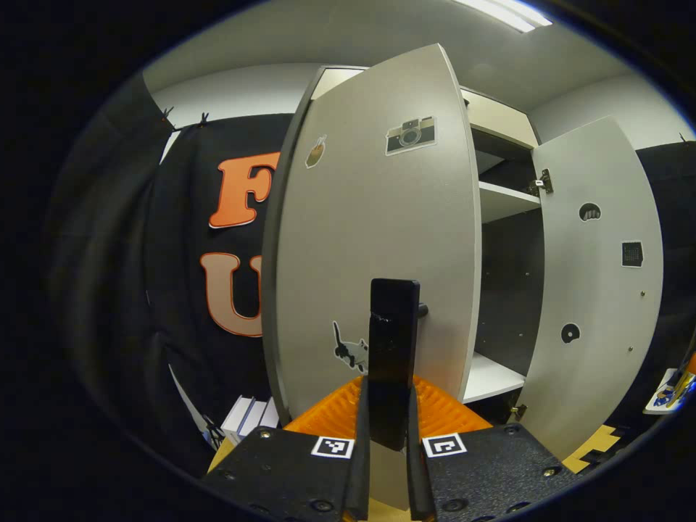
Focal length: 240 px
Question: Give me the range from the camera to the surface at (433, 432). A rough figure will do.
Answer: 7cm, roughly.

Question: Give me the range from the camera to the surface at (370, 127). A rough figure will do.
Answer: 16cm, roughly.

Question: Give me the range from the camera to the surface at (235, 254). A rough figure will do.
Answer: 52cm, roughly.

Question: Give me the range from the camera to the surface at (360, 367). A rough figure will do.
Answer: 15cm, roughly.

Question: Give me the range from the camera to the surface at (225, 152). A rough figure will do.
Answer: 52cm, roughly.

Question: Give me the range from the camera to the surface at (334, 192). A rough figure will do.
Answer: 17cm, roughly.

